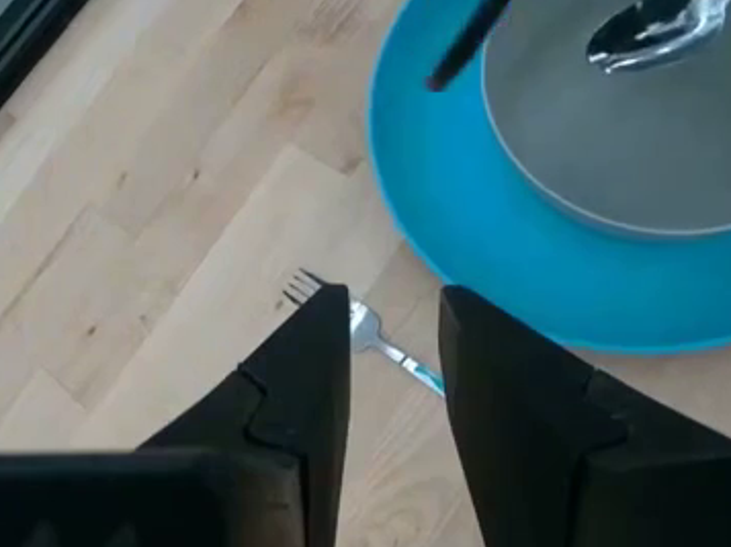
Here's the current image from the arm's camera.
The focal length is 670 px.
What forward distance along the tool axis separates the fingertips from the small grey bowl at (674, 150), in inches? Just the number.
8.8

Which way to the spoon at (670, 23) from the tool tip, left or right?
right

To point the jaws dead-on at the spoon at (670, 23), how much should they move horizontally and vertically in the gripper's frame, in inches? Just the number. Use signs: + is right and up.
(6.0, 1.1)

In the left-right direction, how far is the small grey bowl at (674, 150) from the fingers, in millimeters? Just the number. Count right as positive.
157

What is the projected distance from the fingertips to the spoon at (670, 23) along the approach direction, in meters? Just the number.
0.236

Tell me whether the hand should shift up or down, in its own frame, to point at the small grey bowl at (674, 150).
down

